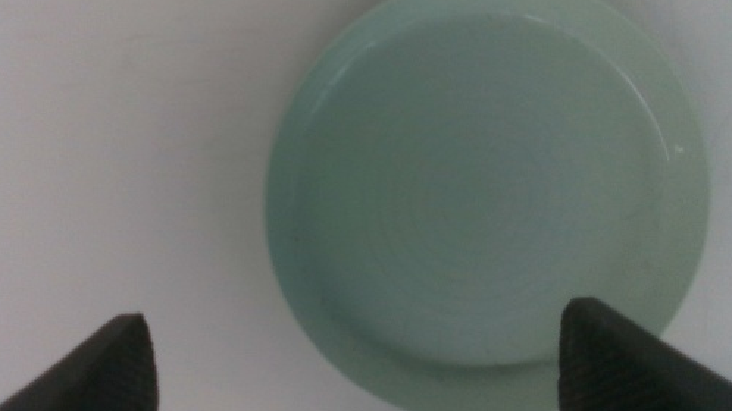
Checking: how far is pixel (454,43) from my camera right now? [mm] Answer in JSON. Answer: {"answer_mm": 287}
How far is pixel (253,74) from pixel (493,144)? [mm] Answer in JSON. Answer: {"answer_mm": 108}
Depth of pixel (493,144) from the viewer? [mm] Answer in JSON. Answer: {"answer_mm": 291}
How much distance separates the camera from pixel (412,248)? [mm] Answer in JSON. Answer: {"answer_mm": 291}
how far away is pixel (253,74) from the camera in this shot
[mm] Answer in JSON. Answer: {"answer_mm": 281}
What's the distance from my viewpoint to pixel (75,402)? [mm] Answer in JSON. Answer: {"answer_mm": 88}
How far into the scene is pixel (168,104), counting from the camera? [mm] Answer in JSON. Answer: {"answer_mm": 279}
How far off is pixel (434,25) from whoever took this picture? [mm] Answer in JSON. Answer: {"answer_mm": 286}
